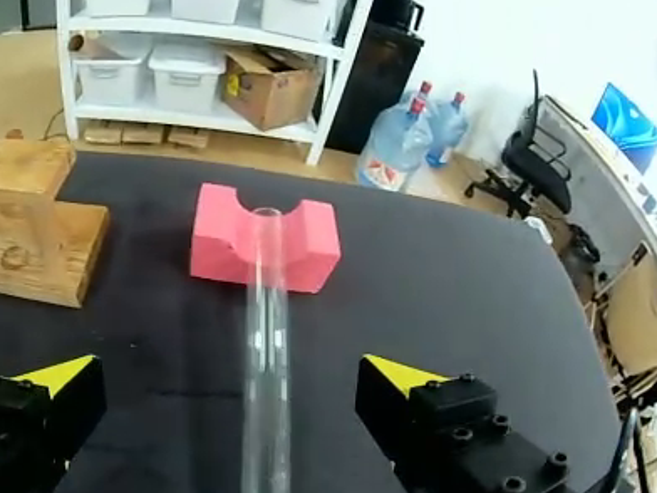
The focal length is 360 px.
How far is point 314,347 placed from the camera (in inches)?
7.71

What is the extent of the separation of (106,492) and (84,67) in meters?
1.495

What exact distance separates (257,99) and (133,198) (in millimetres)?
1251

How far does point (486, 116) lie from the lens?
2097 millimetres

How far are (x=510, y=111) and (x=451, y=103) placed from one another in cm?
61.4

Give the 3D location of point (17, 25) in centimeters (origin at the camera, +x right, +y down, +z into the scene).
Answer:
(-263.6, -205.5, 177.5)

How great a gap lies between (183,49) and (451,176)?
162.6cm

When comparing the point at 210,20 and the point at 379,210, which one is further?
the point at 210,20

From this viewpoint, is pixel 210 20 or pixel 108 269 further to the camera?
pixel 210 20

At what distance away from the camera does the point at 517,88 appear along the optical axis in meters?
1.924

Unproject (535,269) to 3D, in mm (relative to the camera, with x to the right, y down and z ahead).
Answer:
(236, 26, 349)

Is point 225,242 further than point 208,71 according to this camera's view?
No

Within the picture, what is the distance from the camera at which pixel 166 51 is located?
119.4cm

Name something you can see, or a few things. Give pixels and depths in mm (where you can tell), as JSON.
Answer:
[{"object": "pink foam block", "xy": [223, 240], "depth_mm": 178}, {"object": "test tube", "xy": [265, 398]}]

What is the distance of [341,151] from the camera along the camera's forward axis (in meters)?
1.799

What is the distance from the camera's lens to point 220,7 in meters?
1.003

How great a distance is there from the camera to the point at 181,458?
130mm

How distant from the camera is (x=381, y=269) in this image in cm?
25.7
